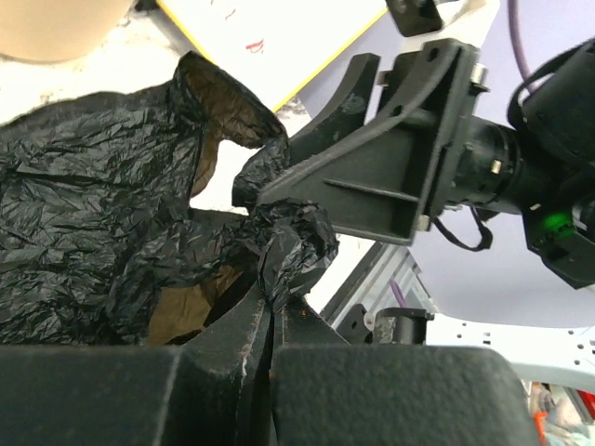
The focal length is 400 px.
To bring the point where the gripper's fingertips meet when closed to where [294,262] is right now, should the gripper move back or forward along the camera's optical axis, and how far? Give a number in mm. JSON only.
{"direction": "back", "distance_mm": 35}

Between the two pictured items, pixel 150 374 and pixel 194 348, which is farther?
pixel 194 348

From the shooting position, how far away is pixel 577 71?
0.212m

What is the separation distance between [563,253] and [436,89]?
15.1 cm

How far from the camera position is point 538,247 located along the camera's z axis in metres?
0.269

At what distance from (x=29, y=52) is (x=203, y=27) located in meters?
0.230

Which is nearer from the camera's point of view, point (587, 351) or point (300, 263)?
point (300, 263)

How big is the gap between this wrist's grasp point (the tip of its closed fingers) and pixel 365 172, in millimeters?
80

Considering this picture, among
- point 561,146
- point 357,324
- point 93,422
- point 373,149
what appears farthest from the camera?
point 357,324

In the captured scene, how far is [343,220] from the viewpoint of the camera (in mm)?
202

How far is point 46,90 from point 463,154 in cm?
41.8

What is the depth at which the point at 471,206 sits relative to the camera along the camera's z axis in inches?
10.42

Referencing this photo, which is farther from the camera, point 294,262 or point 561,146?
point 561,146

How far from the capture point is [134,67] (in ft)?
1.669

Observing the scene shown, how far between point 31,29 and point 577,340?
24.54 inches

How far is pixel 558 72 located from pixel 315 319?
0.221 metres

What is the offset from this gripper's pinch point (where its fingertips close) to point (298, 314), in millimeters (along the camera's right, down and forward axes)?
(7, 2, -52)

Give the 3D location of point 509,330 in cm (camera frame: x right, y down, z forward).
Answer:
(23.7, 12.0, 44.5)

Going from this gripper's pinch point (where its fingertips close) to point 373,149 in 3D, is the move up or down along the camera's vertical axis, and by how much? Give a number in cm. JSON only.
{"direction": "up", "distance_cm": 5.7}

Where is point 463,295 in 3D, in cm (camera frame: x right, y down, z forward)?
(33.0, 14.3, 79.6)

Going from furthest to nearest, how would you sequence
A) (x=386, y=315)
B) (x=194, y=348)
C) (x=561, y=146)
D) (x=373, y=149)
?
(x=386, y=315) > (x=561, y=146) > (x=373, y=149) > (x=194, y=348)

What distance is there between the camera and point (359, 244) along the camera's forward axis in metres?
0.720

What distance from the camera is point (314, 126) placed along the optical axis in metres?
0.241

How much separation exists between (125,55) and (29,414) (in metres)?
0.560

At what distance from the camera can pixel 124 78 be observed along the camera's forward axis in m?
0.492

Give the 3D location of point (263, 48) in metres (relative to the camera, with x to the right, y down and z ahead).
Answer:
(-0.048, -0.246, 0.568)

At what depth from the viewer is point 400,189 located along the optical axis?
209 mm
